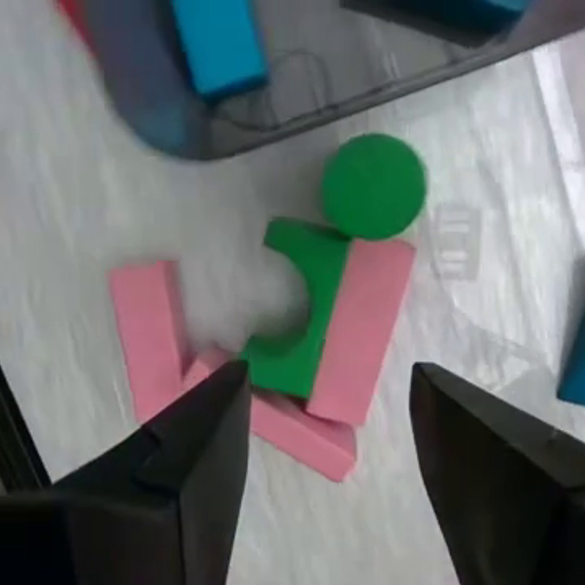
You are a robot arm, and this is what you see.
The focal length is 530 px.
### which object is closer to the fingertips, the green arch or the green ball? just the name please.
green ball

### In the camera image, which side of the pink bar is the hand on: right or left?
left

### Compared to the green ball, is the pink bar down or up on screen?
down

